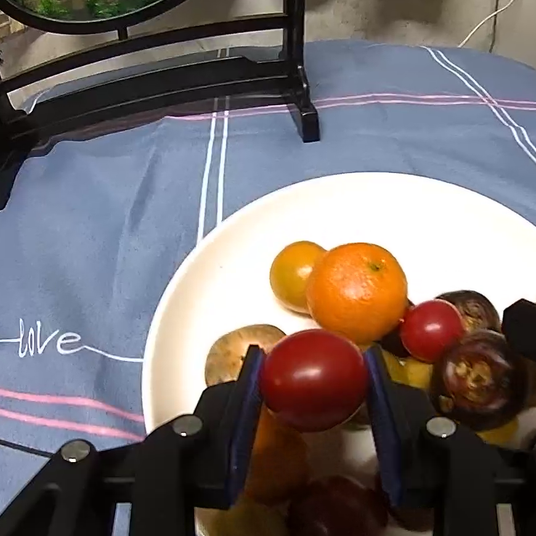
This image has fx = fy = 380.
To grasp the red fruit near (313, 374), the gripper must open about 3.0 cm.
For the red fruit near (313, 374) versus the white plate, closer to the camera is the red fruit.
